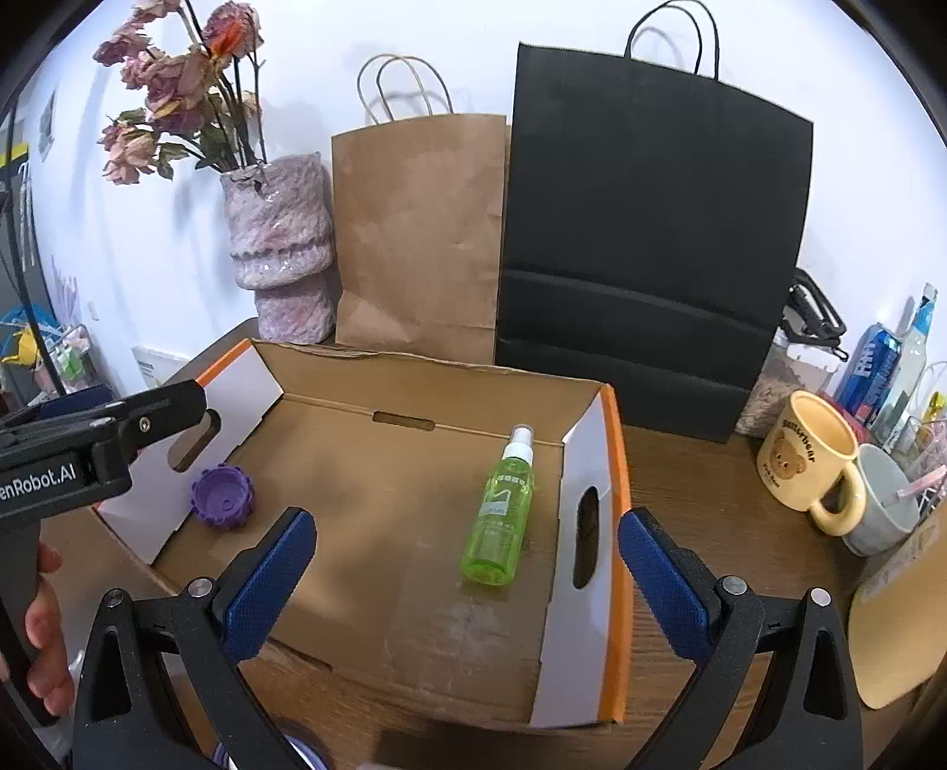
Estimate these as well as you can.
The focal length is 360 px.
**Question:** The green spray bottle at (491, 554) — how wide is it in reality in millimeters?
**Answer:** 28mm.

